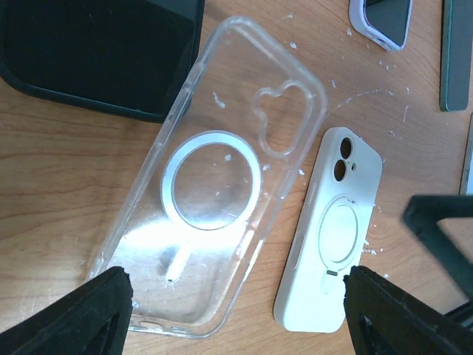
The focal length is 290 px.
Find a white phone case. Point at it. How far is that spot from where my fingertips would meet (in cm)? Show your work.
Where the fingertips would meet: at (238, 284), depth ≈ 9.5 cm
White phone case: at (335, 214), depth ≈ 21.3 cm
Forward = object depth - fingertip depth = 21.3 - 9.5 = 11.8 cm
Right of the fingertips ≈ 7.4 cm
Down from the fingertips ≈ -0.8 cm
Straight-line distance = sqrt(forward^2 + right^2 + down^2) = sqrt(11.8^2 + 7.4^2 + (-0.8)^2) = 14.0 cm
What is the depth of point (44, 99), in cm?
10.7
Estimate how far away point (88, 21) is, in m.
0.111
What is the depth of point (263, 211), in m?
0.186
